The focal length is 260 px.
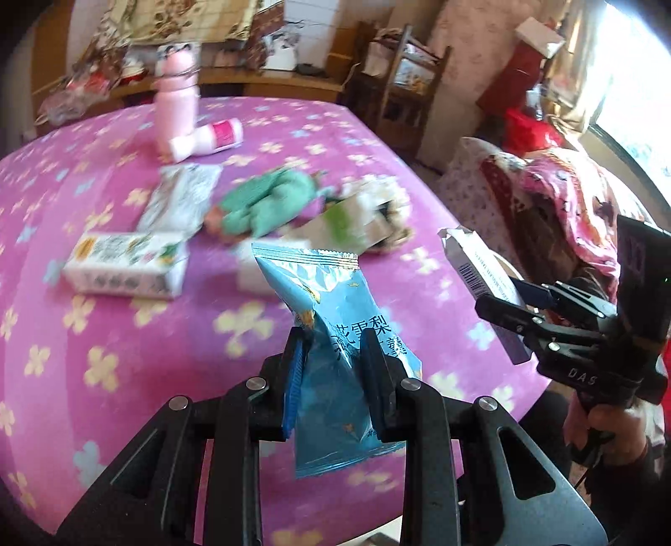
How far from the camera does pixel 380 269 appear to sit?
0.280 metres

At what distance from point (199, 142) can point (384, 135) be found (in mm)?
1291

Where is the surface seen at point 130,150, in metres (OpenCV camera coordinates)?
(-0.357, -0.219, 0.313)

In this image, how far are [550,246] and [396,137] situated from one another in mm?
1113

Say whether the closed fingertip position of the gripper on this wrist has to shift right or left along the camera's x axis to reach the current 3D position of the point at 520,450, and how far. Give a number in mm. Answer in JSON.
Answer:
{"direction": "right", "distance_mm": 52}

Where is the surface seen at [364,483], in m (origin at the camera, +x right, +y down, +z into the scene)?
(0.023, 0.152, 0.142)

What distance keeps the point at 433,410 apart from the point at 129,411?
0.651 ft

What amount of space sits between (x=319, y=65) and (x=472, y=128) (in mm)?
1109

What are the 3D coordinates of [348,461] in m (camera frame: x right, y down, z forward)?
(0.008, 0.086, 0.097)

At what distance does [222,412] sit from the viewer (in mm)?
63

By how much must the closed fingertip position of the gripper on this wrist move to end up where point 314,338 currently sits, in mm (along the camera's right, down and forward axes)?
(-8, -6, -14)

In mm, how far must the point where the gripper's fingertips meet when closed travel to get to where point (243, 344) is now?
93

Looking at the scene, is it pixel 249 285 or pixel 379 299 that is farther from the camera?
pixel 379 299

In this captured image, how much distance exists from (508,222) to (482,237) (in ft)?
0.488

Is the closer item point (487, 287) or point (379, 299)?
point (487, 287)

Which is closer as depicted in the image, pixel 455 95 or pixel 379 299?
pixel 379 299

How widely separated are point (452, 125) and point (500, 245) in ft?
3.661

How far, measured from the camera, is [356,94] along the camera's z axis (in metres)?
1.410

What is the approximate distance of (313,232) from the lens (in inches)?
9.86

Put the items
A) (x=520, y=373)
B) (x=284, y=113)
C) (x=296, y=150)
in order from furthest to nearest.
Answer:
(x=284, y=113)
(x=296, y=150)
(x=520, y=373)

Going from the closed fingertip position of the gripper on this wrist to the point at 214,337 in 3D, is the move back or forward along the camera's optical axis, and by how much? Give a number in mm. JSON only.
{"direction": "forward", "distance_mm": 55}

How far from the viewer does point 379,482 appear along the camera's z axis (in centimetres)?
14.4

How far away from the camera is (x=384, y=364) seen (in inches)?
3.68

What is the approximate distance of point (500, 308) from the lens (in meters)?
0.147

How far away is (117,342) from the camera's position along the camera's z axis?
0.501ft

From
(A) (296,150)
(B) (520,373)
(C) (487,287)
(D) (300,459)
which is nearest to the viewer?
(D) (300,459)

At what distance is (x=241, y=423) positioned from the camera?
59 mm
